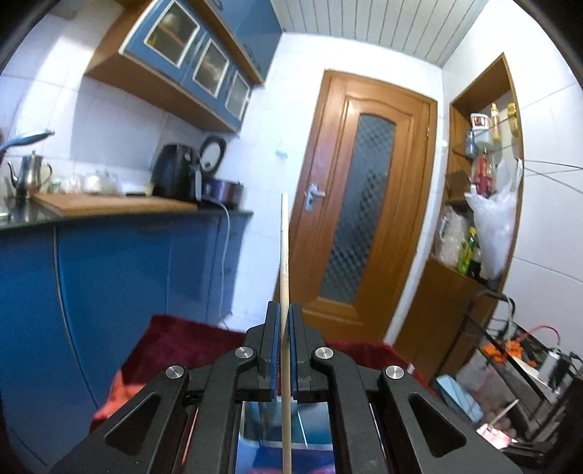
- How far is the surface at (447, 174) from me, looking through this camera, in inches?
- 40.4in.
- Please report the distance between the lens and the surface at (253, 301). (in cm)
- 160.6cm.
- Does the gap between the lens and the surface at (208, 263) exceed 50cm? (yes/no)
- Yes.
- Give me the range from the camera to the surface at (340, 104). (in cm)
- 125.9cm.
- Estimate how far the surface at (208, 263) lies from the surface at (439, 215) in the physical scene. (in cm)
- 138.2cm.
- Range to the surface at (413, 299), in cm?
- 125.7cm.
